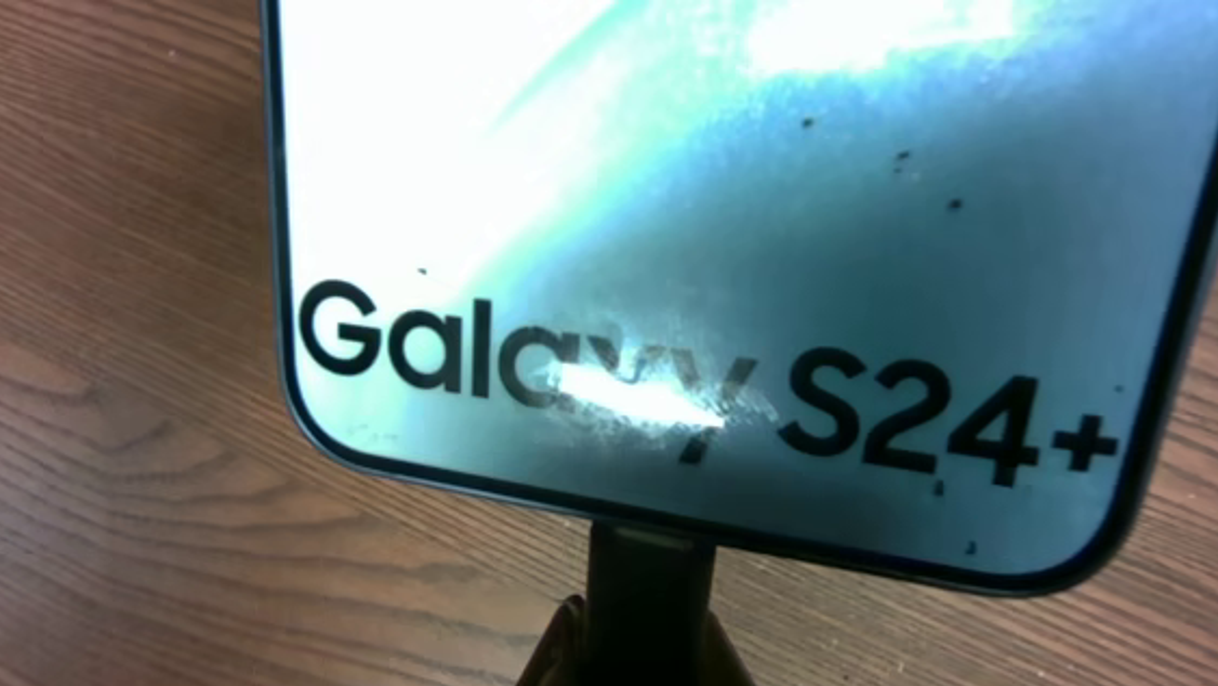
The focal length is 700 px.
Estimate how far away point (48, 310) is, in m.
0.294
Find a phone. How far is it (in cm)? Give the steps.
Pixel: (745, 267)
Endpoints: (277, 297), (1201, 297)
Apparent size = 1201 - 277 = 924 px
Physical size ≈ 7.8 cm
Distance from the camera = focal length · physical size / apparent size = 700 · 7.8 / 924 = 5.9 cm
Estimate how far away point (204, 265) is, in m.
0.282
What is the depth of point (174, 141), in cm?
28.9
